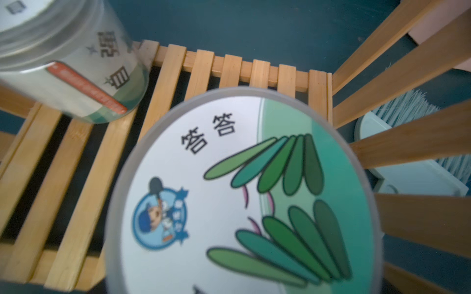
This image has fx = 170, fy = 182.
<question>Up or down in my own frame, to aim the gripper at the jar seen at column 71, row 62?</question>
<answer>Up.</answer>
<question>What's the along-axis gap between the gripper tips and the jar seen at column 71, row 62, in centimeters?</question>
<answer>4.2 cm.</answer>
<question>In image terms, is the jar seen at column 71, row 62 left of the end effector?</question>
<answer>Yep.</answer>
